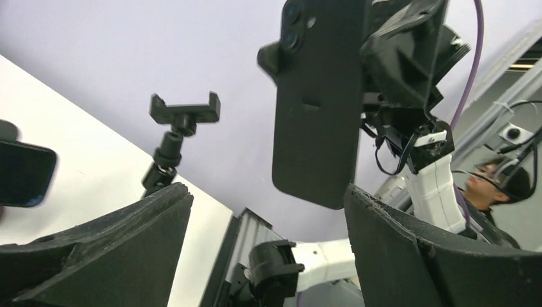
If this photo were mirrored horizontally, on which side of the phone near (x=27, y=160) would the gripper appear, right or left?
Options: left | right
left
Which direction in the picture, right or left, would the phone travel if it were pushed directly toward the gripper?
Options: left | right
right
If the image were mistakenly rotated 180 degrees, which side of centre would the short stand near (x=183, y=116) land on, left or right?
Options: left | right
right
